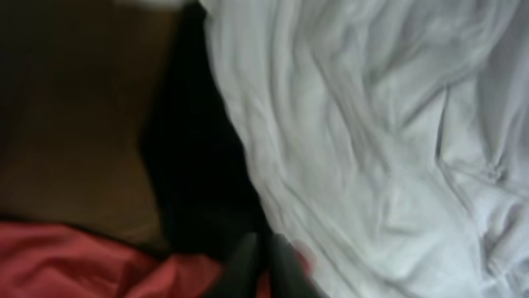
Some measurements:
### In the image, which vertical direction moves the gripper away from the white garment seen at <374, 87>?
down

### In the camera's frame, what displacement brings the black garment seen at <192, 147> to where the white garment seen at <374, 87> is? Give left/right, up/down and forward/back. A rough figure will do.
right by 11 cm, up by 3 cm and back by 4 cm

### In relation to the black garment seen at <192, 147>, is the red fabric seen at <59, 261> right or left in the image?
left

